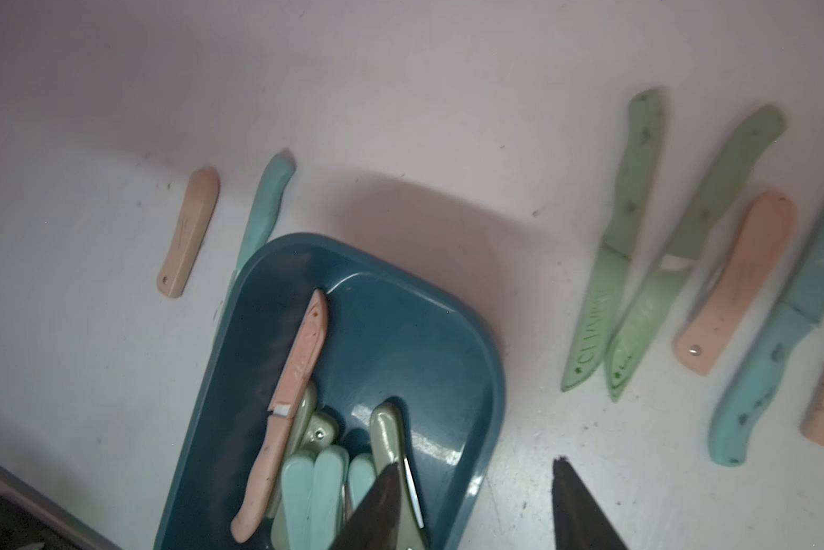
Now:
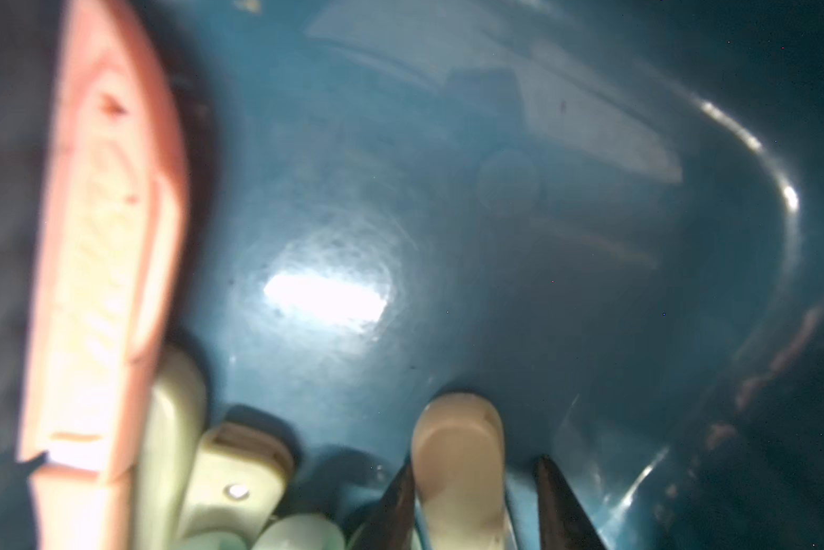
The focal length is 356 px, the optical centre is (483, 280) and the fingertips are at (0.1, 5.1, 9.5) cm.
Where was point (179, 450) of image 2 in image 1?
[306, 416]
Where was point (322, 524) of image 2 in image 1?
[344, 449]
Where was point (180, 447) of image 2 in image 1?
[307, 415]
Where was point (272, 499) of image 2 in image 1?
[330, 438]
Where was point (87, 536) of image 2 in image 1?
[275, 439]
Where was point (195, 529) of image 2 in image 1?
[303, 449]
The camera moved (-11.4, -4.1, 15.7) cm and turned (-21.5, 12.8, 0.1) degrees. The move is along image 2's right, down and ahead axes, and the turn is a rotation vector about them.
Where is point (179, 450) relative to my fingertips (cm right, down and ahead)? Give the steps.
Same point in image 1: (306, 416)
Lens distortion: small, but non-square pixels can throw off triangulation
Depth by eye ≈ 8.6 cm
Right of the camera ≈ -7.3 cm
Down from the camera ≈ 3.8 cm
From the fingertips = (right, down, depth) - fingertips = (-7.3, 3.8, 8.6) - (0.1, 5.1, 9.5) = (-7.4, -1.3, -0.9) cm
Between the fingers? no
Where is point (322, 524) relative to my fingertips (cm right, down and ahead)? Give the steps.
Same point in image 1: (344, 449)
Lens distortion: small
Corrected for the turn = (344, 449) rotated by (21.5, -12.8, -0.1) degrees = (262, 314)
Disparity in y = 314 - 524 = -210 px
Pixels from centre = 314 - 280 = 34 px
Depth = (focal length * move down - pixels from centre * move ahead) / disparity = (356 * (-4.1) - 34 * 15.7) / (-210) = (-1459.6 - 533.8) / (-210) = -1993.4 / (-210) = 9.5 cm
Right of the camera ≈ -4.3 cm
Down from the camera ≈ 6.1 cm
From the fingertips = (right, down, depth) - fingertips = (-4.3, 6.1, 9.5) - (0.1, 5.1, 9.5) = (-4.4, 1.0, 0.0) cm
Between the fingers? maybe
